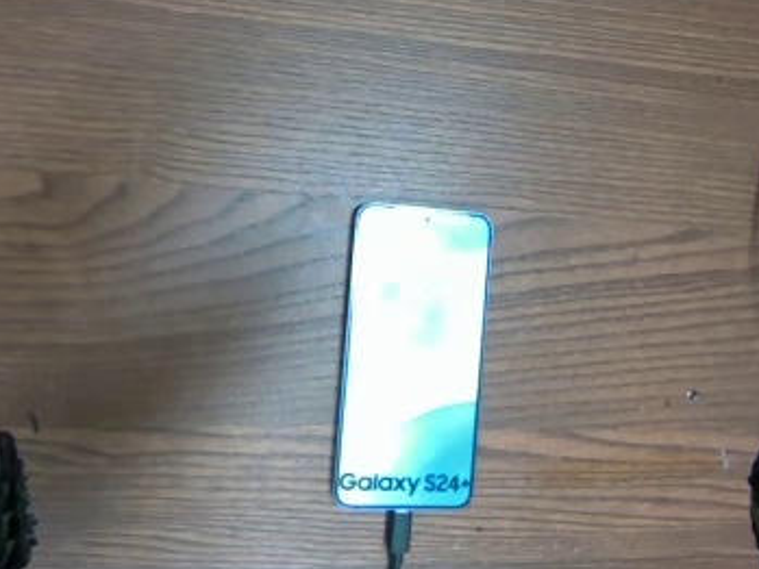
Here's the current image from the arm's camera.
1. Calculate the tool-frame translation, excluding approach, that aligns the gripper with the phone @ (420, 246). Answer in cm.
right 2.8 centimeters, down 10.4 centimeters
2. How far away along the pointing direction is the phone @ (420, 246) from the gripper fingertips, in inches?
10.2 inches
